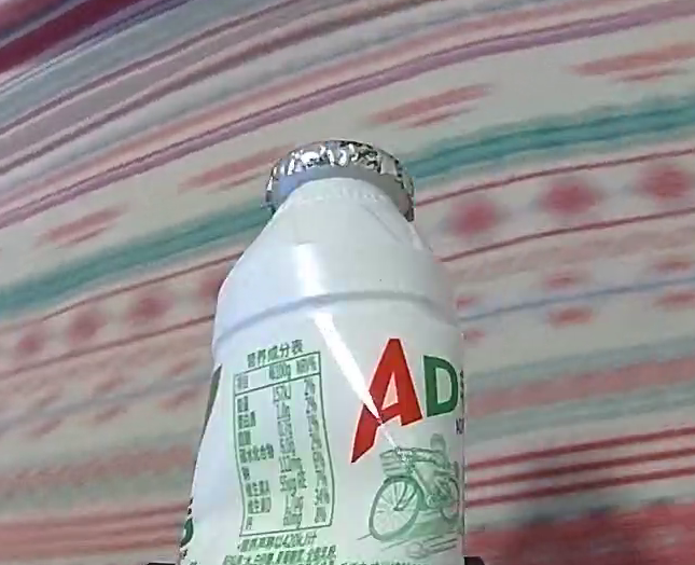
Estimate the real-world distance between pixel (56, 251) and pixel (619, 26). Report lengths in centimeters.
My estimate is 22.5 cm.

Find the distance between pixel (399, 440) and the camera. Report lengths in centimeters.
The camera is 8.6 cm from pixel (399, 440).

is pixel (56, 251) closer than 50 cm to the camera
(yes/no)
Yes.

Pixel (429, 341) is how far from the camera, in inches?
The camera is 3.7 in from pixel (429, 341).

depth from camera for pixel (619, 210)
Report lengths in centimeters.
It's roughly 21.6 cm from the lens.

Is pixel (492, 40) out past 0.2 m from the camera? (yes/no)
Yes.

